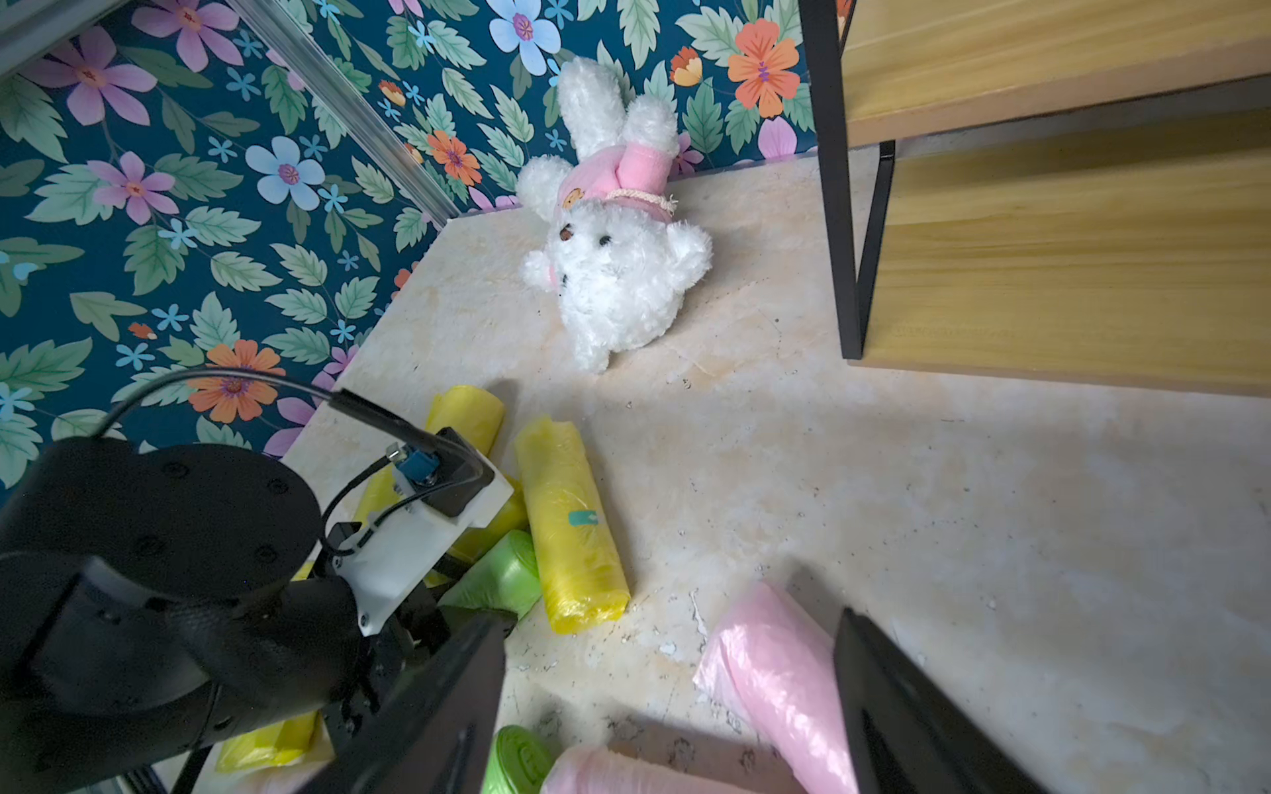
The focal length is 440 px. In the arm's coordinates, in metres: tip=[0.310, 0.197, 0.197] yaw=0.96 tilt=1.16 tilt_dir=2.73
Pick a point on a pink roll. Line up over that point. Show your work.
Pink roll: pixel (777, 673)
Where the gripper would land: (801, 700)
Offset right in the image ~ -0.008 m
Offset up in the image ~ 0.010 m
Image right, in the arm's axes = (cos(yaw), sin(yaw)) = (cos(0.96), sin(0.96)) = (0.574, 0.819)
Image up, in the arm's axes = (-sin(yaw), cos(yaw)) = (-0.819, 0.574)
Move = offset right * image right + offset up * image up = -0.008 * (0.574, 0.819) + 0.010 * (-0.819, 0.574) = (-0.013, -0.001) m
Goal = tip + move = (0.310, 0.197) + (-0.013, -0.001) = (0.297, 0.196) m
Distance to move = sqrt((-0.013)**2 + (-0.001)**2) = 0.013 m
Already lined up (within 0.02 m)? 0.013 < 0.02, so yes
